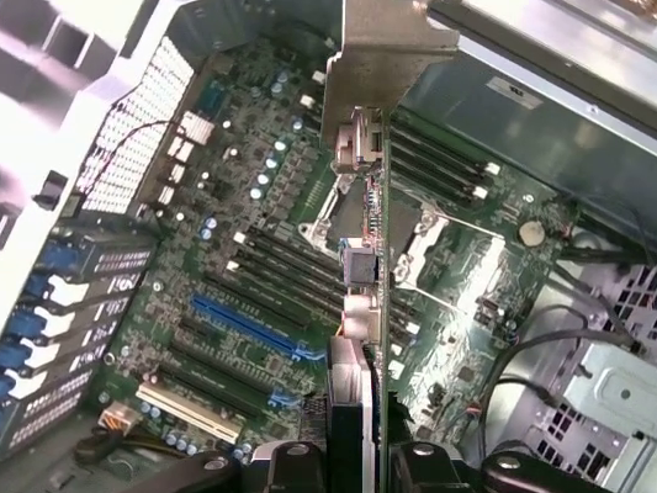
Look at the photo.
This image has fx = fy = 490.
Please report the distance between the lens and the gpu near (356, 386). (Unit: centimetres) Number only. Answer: 12.6
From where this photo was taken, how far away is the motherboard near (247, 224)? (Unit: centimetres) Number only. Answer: 38.0
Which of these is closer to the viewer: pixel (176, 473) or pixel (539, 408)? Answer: pixel (176, 473)
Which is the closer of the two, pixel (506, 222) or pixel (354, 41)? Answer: pixel (354, 41)
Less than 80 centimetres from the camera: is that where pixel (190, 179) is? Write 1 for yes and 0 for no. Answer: 1
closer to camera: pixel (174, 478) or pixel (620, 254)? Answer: pixel (174, 478)
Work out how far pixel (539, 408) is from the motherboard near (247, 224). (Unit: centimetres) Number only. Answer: 28.3
